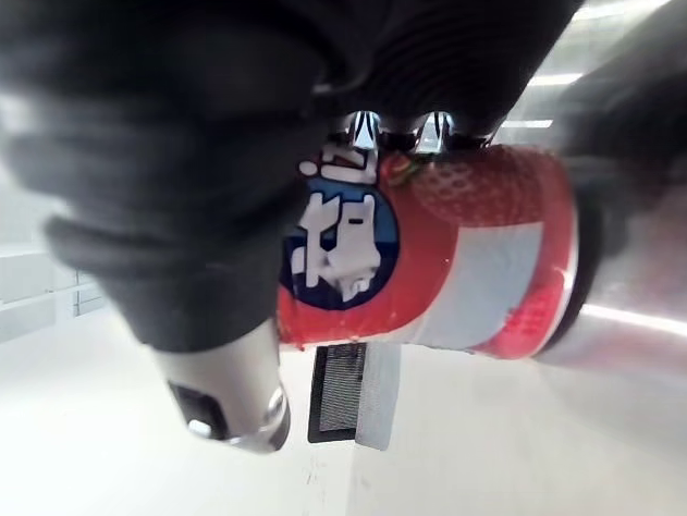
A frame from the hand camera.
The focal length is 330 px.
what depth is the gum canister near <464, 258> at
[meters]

0.096

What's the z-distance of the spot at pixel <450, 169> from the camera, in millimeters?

100

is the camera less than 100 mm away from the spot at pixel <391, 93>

yes

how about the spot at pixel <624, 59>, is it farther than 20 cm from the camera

no

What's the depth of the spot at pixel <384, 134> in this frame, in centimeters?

10.8

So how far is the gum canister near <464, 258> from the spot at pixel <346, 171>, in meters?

0.042

